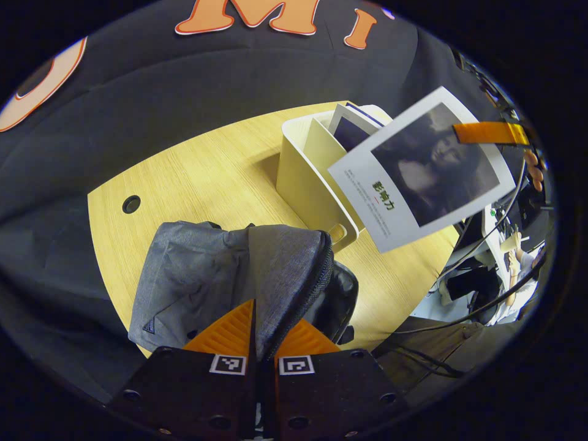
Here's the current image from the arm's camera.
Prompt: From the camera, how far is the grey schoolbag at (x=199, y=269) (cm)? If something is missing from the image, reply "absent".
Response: Approximately 30.8 cm.

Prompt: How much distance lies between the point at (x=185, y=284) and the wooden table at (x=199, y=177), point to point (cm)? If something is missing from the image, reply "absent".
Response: Approximately 30.0 cm.

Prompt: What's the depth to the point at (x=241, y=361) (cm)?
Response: Approximately 6.0 cm.

